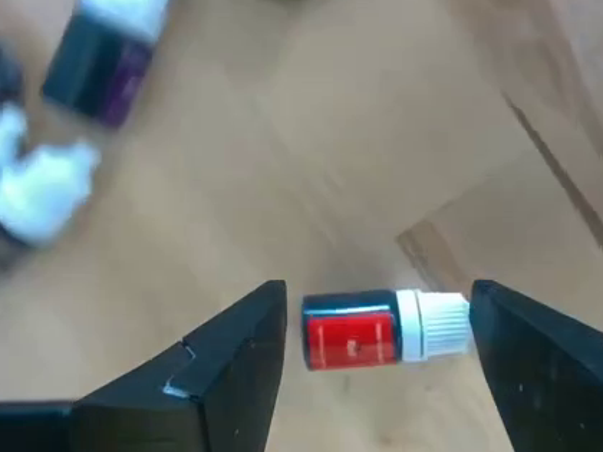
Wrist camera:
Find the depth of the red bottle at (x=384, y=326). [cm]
around 11.3cm
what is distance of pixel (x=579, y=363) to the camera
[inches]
around 2.5in
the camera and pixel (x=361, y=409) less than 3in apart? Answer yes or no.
no
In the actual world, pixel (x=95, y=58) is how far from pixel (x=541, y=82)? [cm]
around 11.3cm
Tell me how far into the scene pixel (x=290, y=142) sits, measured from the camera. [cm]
around 12.9cm
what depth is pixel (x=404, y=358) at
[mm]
around 115mm
